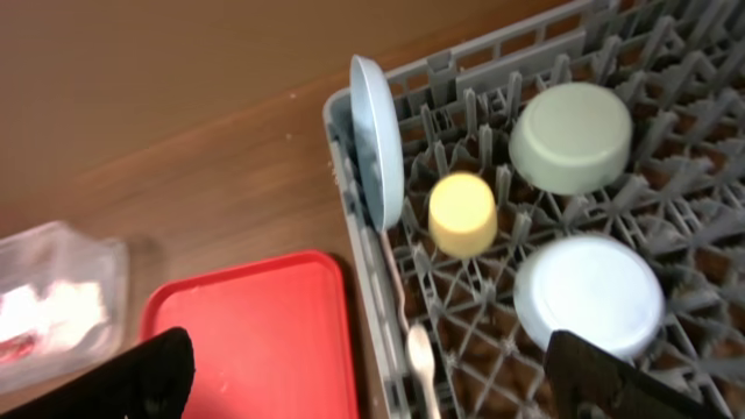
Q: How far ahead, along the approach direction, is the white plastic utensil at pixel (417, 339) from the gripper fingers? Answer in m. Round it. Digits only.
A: 0.22
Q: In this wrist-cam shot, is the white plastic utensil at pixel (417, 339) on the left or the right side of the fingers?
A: right
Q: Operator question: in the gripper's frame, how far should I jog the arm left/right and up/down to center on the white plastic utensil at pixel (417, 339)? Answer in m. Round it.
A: 0.05 right / 0.20 down
